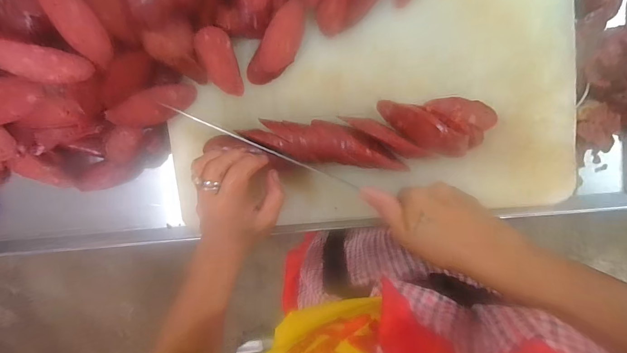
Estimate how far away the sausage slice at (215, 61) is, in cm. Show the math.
Endpoints: (207, 26), (229, 94)
Actual span ≈ 7.7 cm
Span in the image = sqrt((229 - 207)^2 + (94 - 26)^2) = 71 px
Focal length ≈ 310 px
Distance from the camera = focal length * actual span / span in the image = 310 * 7.7 / 71 = 33.6 cm
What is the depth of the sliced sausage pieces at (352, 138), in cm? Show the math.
Endpoints: (239, 135), (497, 120)
Actual span ≈ 26.5 cm
Span in the image = sqrt((497 - 239)^2 + (135 - 120)^2) = 258 px
Distance from the camera = focal length * actual span / span in the image = 310 * 26.5 / 258 = 31.8 cm
